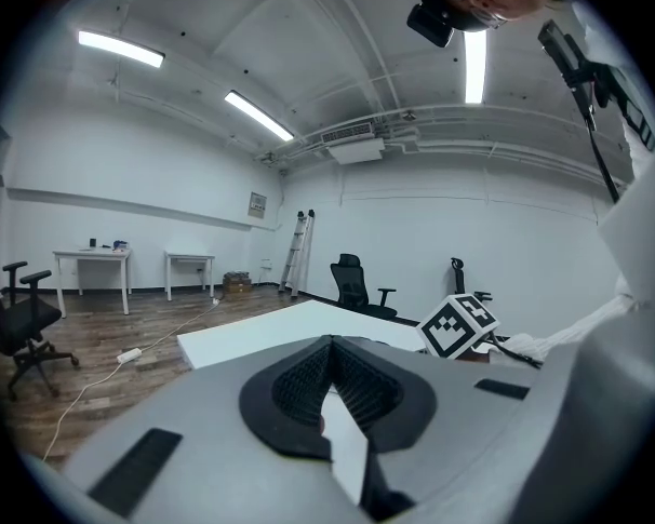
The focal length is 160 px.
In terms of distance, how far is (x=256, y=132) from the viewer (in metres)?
2.451

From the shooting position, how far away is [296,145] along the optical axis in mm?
2836

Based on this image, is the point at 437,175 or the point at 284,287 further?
the point at 284,287

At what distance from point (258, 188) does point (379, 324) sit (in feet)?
12.271

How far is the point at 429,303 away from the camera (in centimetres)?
220.7

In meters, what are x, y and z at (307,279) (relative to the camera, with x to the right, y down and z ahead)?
(-0.415, 0.360, 3.353)

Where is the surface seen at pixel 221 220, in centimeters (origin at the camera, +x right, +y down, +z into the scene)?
(-207.5, -79.5, 280.7)

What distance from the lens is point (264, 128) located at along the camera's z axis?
236.3 cm

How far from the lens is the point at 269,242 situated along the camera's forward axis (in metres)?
3.800

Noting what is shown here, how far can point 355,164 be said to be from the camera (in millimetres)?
2859

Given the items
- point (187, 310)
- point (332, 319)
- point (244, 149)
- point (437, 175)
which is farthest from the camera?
point (244, 149)

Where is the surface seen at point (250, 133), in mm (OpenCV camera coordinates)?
(-1456, -2411, 2415)

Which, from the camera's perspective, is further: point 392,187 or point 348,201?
point 348,201

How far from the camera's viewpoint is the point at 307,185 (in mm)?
3427

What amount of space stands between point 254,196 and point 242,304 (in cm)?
229.3

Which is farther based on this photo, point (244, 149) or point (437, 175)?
point (244, 149)

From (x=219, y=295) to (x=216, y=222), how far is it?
4.570ft

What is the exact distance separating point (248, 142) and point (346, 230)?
2.545 meters

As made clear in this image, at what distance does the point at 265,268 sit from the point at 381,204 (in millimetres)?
2913

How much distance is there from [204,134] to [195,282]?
9.049 feet

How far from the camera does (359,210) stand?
9.223 feet

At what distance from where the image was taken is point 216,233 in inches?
109.55

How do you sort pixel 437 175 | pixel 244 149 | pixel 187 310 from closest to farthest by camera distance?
1. pixel 187 310
2. pixel 437 175
3. pixel 244 149
